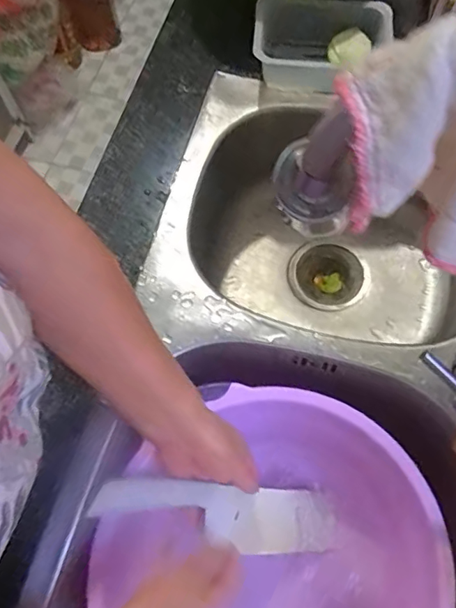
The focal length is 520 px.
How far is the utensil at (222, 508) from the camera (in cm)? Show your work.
Edges: (89, 508), (336, 528)
Physical size ~ 25.4 cm
Size in pixels = sqrt((336 - 89)**2 + (528 - 508)**2) = 248 px
Distance from the camera = focal length * physical size / size in pixels = 520 * 25.4 / 248 = 53.3 cm
